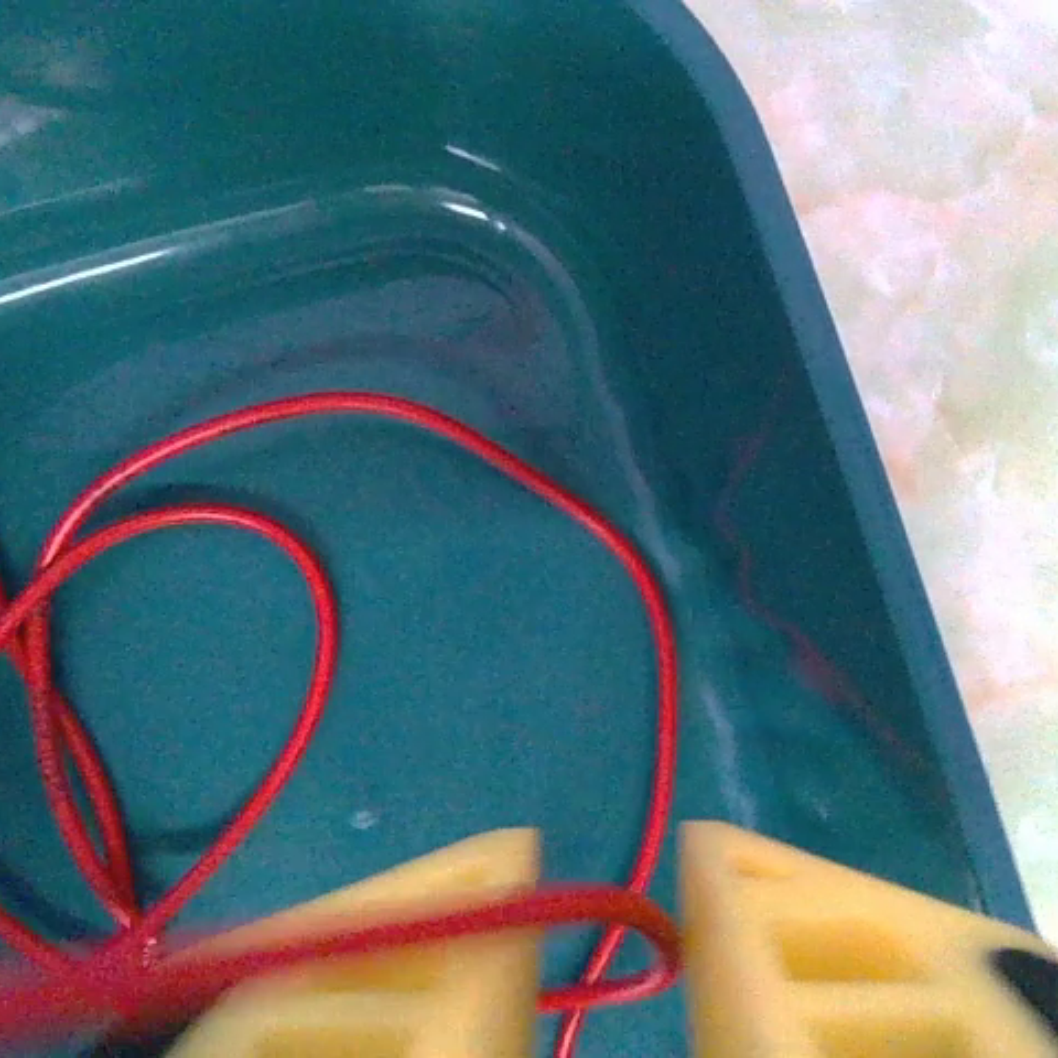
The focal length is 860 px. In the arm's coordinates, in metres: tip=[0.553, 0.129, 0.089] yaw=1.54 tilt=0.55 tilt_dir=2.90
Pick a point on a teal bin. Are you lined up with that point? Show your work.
Teal bin: pixel (170, 214)
Where the gripper would land: (563, 765)
Error right in the picture: about -0.066 m
Error up in the picture: about 0.096 m
Picture right, in the arm's axes = (cos(yaw), sin(yaw)) = (cos(1.54), sin(1.54)) = (0.031, 1.000)
Picture up, in the arm's axes = (-sin(yaw), cos(yaw)) = (-1.000, 0.031)
Move = error right * picture right + error up * picture up = -0.066 * (0.031, 1.000) + 0.096 * (-1.000, 0.031) = (-0.098, -0.063) m
New position = tip + move = (0.553, 0.129) + (-0.098, -0.063) = (0.455, 0.066) m
Distance to move = sqrt((-0.098)^2 + (-0.063)^2) = 0.117 m
Lined up (within 0.02 m)? 0.117 >= 0.02, so no
